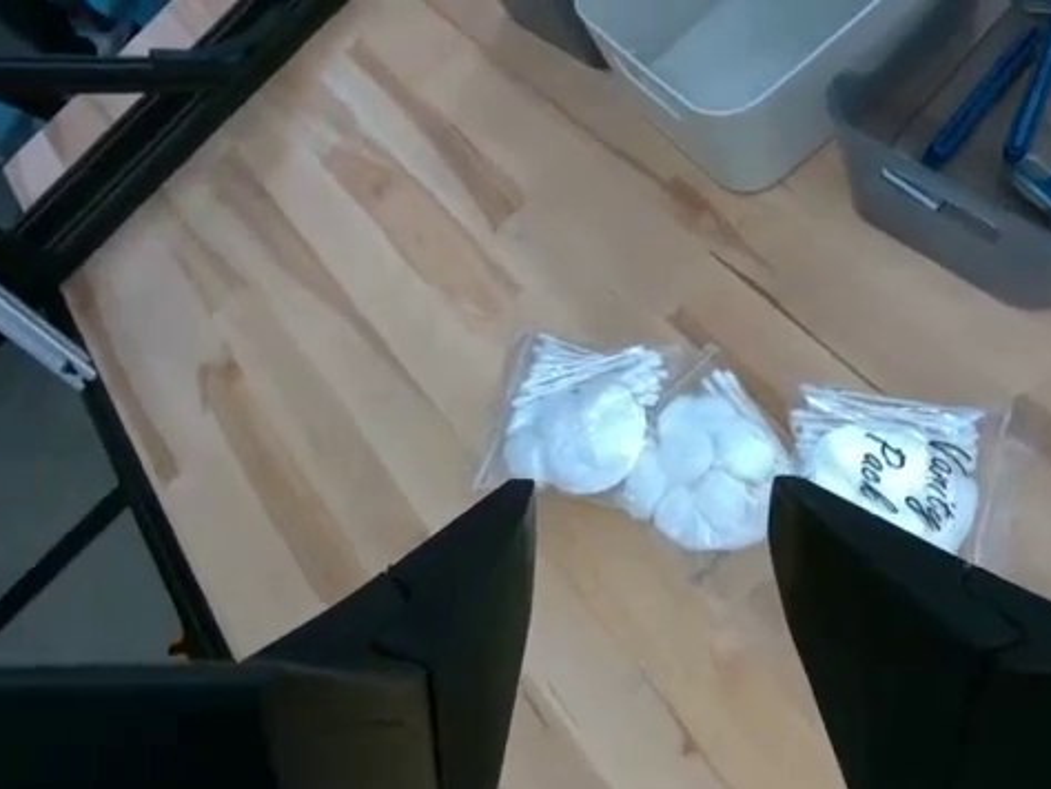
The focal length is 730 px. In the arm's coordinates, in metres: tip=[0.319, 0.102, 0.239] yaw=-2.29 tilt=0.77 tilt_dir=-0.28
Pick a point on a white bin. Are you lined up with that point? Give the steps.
White bin: at (728, 63)
Going straight down, the gripper lands at: (832, 601)
Gap right in the image ≈ -0.029 m
Gap up in the image ≈ 0.315 m
Image right, in the arm's axes = (cos(yaw), sin(yaw)) = (cos(-2.29), sin(-2.29)) = (-0.659, -0.752)
Image up, in the arm's axes = (-sin(yaw), cos(yaw)) = (0.752, -0.659)
Move = gap right × image right + gap up × image up = -0.029 × (-0.659, -0.752) + 0.315 × (0.752, -0.659) = (0.256, -0.186) m
Goal = tip + move = (0.319, 0.102) + (0.256, -0.186) = (0.575, -0.084) m
Distance to move = √(0.256² + (-0.186)²) = 0.316 m
Lined up (within 0.02 m)? 0.316 ≥ 0.02, so no
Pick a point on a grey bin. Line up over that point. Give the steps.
Grey bin: at (954, 211)
Going straight down, the gripper lands at: (832, 601)
Gap right in the image ≈ 0.071 m
Gap up in the image ≈ 0.154 m
Image right, in the arm's axes = (cos(yaw), sin(yaw)) = (cos(-2.29), sin(-2.29)) = (-0.659, -0.752)
Image up, in the arm's axes = (-sin(yaw), cos(yaw)) = (0.752, -0.659)
Move = gap right × image right + gap up × image up = 0.071 × (-0.659, -0.752) + 0.154 × (0.752, -0.659) = (0.069, -0.155) m
Goal = tip + move = (0.319, 0.102) + (0.069, -0.155) = (0.388, -0.053) m
Distance to move = √(0.069² + (-0.155)²) = 0.170 m
Lined up before moving (within 0.02 m)? 0.170 ≥ 0.02, so no
